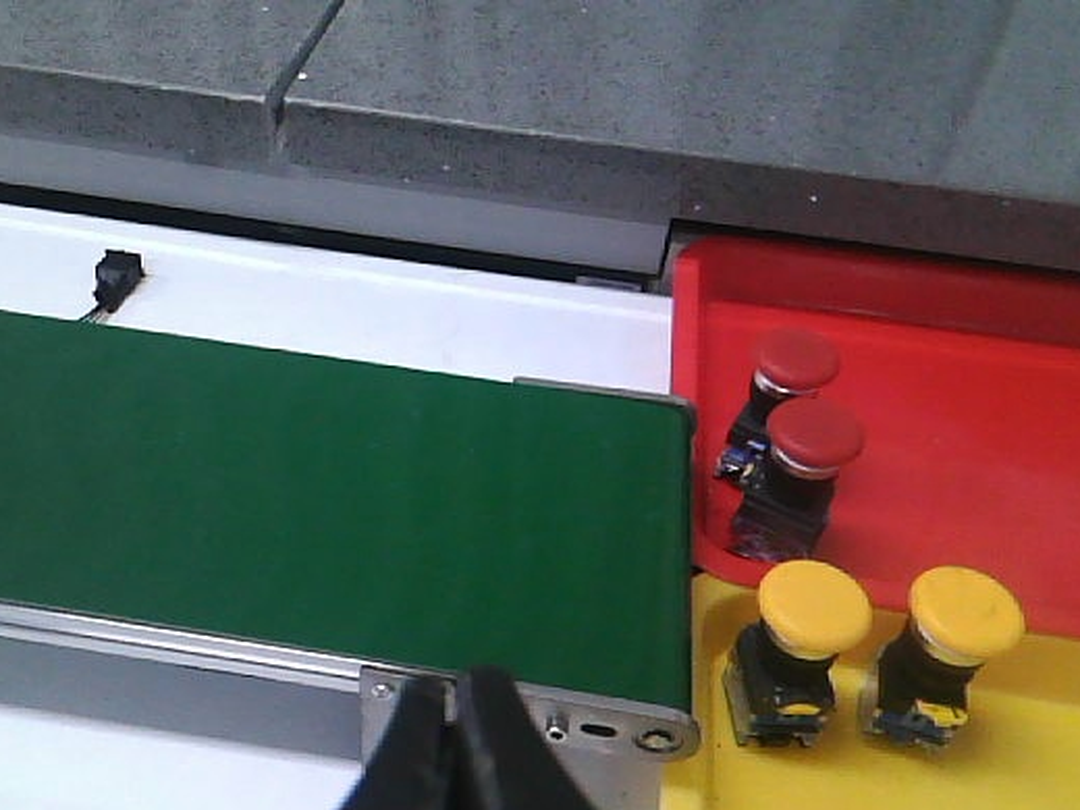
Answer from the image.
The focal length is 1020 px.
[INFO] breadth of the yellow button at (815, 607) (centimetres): 4
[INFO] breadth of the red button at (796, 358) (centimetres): 3
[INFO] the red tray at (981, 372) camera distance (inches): 22
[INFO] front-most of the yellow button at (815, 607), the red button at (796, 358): yellow button
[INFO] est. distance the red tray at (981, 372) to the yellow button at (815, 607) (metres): 0.28
